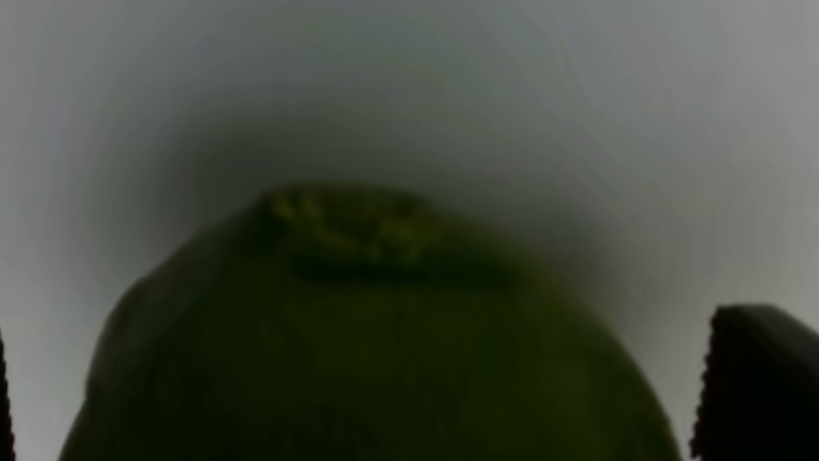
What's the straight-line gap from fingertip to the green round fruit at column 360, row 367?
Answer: About 2.2 centimetres
